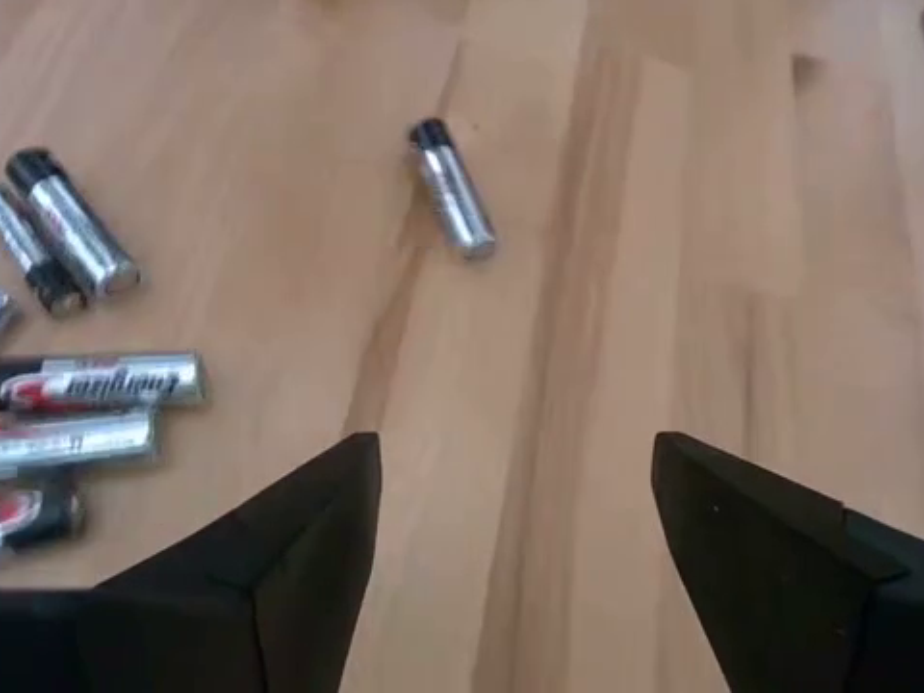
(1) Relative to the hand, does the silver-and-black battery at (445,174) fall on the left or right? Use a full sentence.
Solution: From the hand's current position, the silver-and-black battery at (445,174) is to the left.
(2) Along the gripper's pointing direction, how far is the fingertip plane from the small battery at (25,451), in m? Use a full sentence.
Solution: The approach depth from the fingertips to the small battery at (25,451) is about 0.034 m.
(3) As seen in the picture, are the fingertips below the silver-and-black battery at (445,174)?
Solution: Yes.
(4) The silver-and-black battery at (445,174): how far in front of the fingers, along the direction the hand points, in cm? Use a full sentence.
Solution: Along the tool axis, the silver-and-black battery at (445,174) sits beyond the tool tip by 11.7 cm.
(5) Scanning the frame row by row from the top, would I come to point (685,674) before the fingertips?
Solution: No.
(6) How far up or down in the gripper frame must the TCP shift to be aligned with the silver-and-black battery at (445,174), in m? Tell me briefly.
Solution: It's 0.041 m up in the gripper's frame.
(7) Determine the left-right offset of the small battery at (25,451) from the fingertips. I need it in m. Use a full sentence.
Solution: I need to move sideways to line up with the small battery at (25,451), and the move is 0.116 m left.
